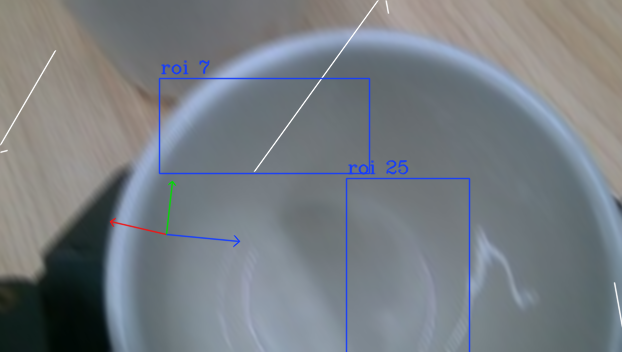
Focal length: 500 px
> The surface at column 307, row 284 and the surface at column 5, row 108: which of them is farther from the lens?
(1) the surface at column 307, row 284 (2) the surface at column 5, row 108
(2) the surface at column 5, row 108
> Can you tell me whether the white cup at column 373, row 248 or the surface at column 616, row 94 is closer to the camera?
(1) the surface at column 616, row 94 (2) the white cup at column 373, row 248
(2) the white cup at column 373, row 248
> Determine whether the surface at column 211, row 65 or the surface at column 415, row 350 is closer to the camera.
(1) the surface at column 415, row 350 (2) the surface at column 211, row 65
(1) the surface at column 415, row 350
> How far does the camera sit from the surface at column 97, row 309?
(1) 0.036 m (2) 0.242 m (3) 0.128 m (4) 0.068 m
(4) 0.068 m
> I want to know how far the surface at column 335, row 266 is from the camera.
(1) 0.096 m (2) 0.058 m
(1) 0.096 m
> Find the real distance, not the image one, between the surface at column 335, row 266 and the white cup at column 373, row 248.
0.008 m
